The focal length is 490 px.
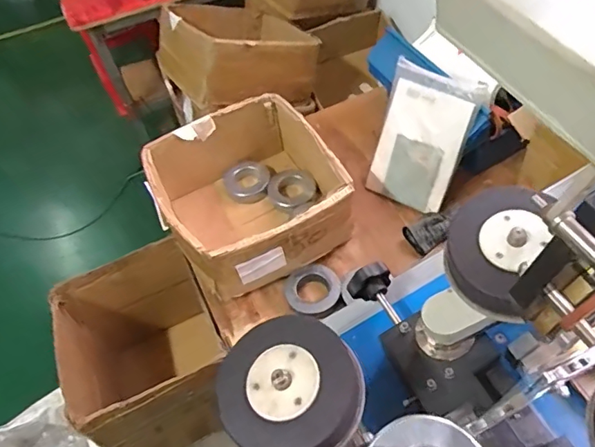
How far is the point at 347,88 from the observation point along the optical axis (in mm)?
1711

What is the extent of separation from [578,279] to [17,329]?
198.1 centimetres

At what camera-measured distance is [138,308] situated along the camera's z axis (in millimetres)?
1210

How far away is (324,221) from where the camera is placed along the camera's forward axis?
91.7 cm

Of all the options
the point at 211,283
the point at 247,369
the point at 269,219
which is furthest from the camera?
the point at 269,219

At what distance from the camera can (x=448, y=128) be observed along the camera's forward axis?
97.1 cm

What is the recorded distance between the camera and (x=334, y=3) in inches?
56.28

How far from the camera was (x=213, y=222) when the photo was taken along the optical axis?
109.1 cm

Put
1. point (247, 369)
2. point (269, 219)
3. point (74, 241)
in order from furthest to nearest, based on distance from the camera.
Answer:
point (74, 241) → point (269, 219) → point (247, 369)

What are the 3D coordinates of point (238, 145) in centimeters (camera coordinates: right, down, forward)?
(-13.3, -17.6, 112.7)

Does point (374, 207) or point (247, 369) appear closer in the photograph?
point (247, 369)

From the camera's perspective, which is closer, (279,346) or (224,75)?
(279,346)

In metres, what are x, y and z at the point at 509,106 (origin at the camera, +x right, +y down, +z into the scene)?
(0.457, -0.253, 1.043)

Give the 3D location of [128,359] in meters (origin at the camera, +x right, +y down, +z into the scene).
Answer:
(-0.434, 0.351, 1.305)

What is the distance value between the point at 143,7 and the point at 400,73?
103.2cm

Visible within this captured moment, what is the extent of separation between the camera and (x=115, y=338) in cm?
130.0

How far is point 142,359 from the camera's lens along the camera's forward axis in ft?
4.301

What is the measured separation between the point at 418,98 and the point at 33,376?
163.6 centimetres

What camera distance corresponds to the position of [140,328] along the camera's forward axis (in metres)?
1.313

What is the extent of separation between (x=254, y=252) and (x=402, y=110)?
44.0 cm

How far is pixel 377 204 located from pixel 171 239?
18.12 inches

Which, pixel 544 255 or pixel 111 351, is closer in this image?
pixel 544 255

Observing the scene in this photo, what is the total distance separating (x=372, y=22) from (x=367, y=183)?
68.5 cm
